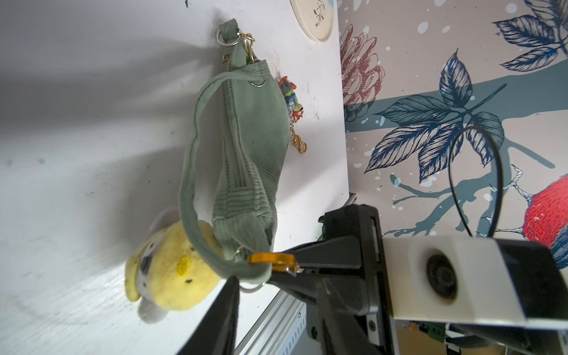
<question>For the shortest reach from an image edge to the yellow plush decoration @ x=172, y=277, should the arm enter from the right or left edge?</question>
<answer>Left</answer>
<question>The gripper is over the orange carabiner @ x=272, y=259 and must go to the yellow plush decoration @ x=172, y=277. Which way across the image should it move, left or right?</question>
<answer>Left</answer>
